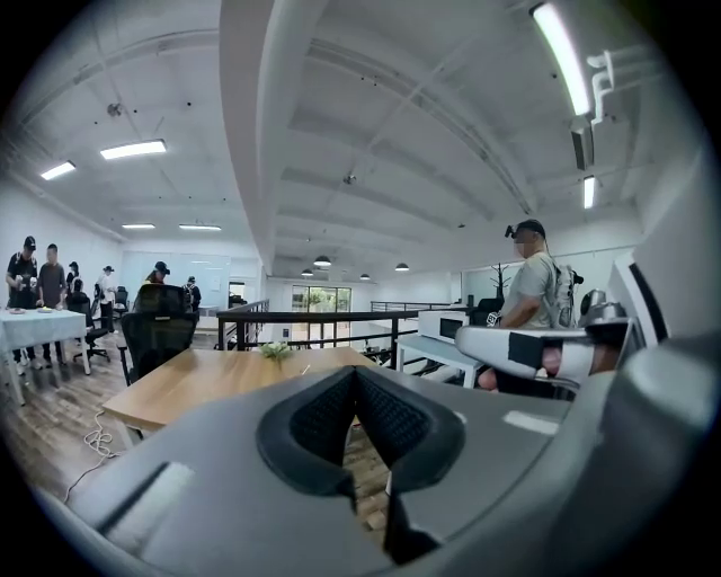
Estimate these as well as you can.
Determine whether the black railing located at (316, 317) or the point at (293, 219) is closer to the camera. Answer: black railing located at (316, 317)
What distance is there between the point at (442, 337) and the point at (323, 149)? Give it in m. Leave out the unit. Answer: 3.45
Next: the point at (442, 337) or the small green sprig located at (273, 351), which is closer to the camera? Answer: small green sprig located at (273, 351)
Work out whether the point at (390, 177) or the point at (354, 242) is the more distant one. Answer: point at (354, 242)
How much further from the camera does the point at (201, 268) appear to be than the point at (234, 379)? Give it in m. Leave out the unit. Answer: 3.59
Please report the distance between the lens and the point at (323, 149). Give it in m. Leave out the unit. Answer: 2.54
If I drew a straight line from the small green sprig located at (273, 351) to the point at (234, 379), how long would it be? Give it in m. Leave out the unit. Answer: 0.36
